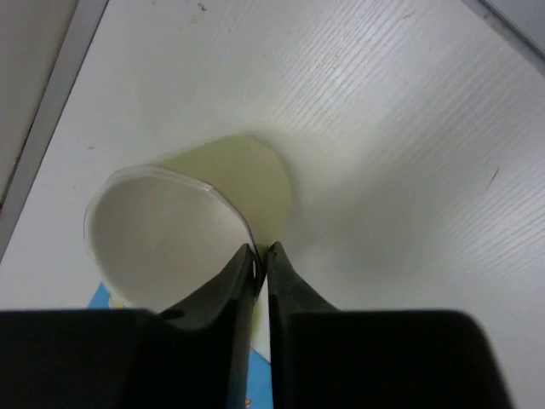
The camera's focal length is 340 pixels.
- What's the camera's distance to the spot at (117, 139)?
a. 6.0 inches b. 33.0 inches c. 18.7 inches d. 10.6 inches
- d
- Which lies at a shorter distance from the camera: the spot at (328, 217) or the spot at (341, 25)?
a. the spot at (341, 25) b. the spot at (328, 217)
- a
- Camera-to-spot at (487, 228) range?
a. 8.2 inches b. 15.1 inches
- a
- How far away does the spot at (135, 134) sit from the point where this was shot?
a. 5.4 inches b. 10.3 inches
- b
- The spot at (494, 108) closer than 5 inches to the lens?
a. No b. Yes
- a
